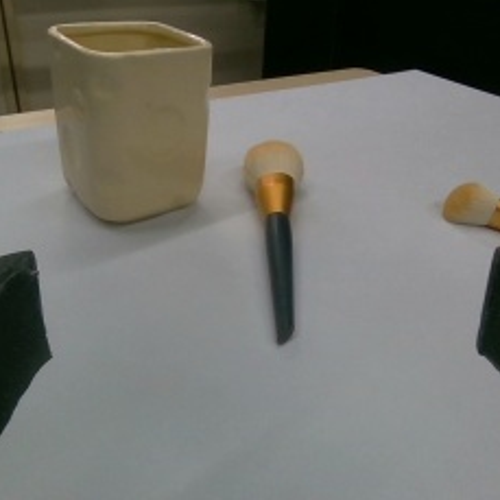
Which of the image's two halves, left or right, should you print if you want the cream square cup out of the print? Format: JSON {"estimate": "right"}
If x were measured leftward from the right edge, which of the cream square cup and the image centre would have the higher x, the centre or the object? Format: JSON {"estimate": "the object"}
